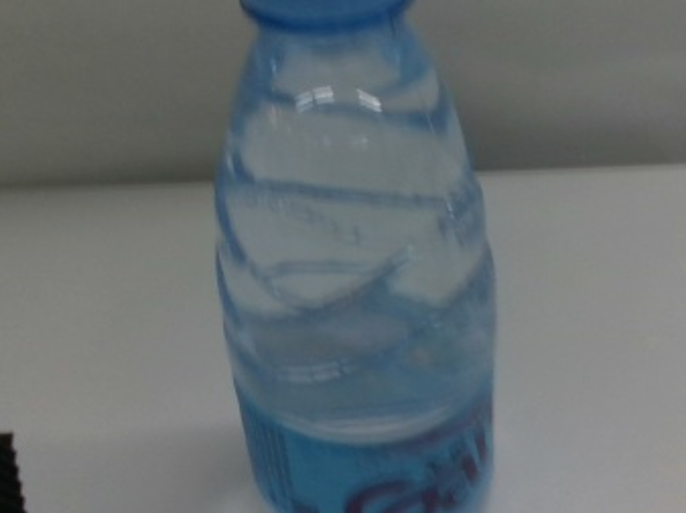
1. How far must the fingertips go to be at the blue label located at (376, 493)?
Around 0.099 metres
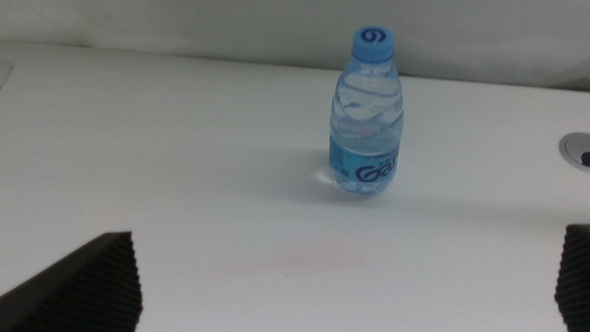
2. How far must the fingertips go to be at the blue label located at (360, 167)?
Around 0.338 metres
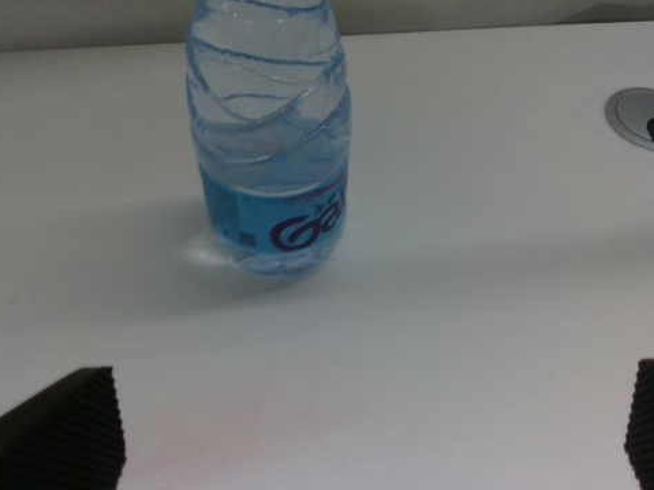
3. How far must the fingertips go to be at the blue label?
Around 0.156 metres
